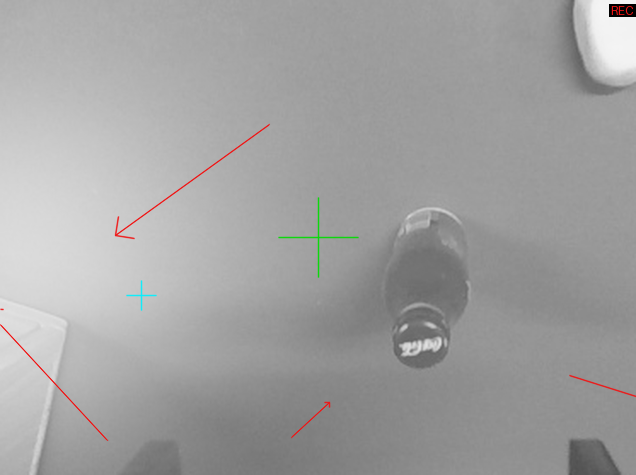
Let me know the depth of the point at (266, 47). 473 mm.
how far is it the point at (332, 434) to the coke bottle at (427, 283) 242 mm.
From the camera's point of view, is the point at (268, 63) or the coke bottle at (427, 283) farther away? The point at (268, 63).
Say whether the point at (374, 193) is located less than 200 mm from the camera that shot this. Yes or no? No.
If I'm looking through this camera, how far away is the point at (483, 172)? 469 mm.
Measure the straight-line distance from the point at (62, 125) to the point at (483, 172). 313 mm.
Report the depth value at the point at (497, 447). 520 mm.
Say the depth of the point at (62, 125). 512 mm.
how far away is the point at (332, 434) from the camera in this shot 540 mm.
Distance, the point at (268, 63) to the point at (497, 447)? 348 mm.
